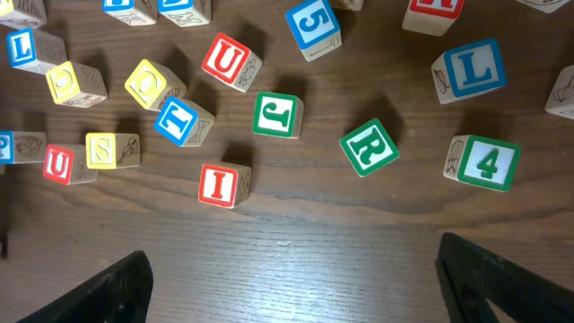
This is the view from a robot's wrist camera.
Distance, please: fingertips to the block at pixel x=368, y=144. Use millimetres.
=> 122
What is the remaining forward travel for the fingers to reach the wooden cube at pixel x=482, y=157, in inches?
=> 3.6
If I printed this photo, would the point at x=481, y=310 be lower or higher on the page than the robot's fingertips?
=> lower
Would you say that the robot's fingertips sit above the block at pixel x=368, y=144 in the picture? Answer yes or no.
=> no
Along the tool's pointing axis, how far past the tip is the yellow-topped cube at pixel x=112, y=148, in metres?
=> 0.149
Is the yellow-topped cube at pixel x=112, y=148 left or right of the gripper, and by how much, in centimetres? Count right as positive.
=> -14.3
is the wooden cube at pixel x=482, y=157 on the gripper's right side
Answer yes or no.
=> yes
